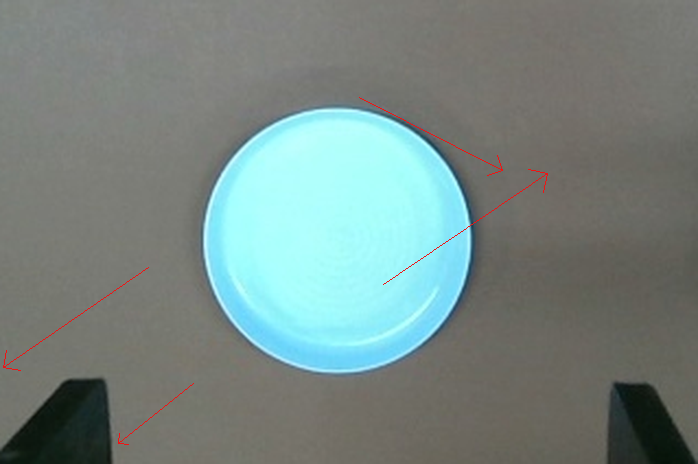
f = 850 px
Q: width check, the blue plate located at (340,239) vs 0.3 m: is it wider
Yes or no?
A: No.
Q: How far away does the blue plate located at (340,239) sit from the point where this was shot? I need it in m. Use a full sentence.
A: The photo places the blue plate located at (340,239) at a depth of 0.603 m.
